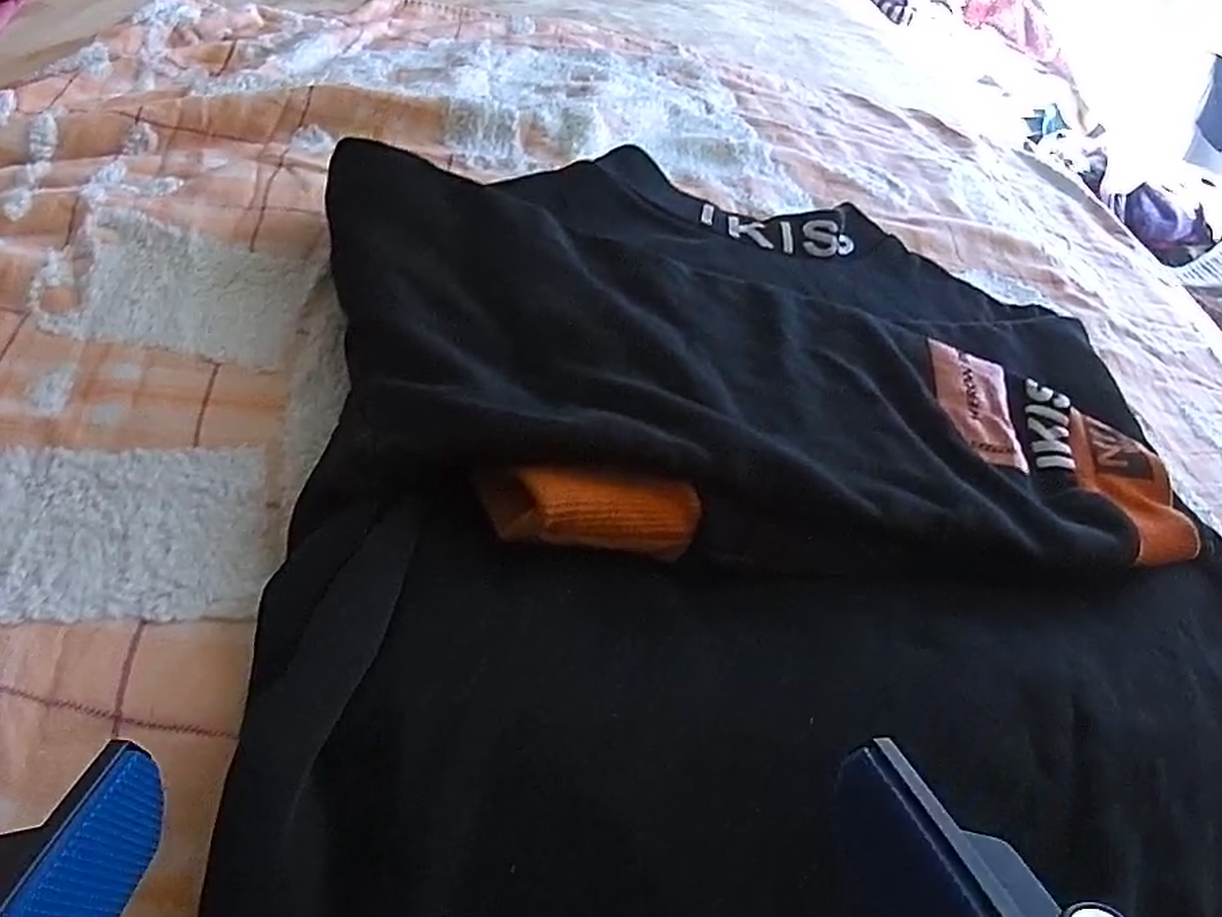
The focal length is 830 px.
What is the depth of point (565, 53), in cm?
52.6
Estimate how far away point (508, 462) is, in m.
0.209
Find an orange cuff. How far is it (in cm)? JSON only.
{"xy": [590, 512], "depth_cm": 20.6}
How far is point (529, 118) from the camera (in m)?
0.406
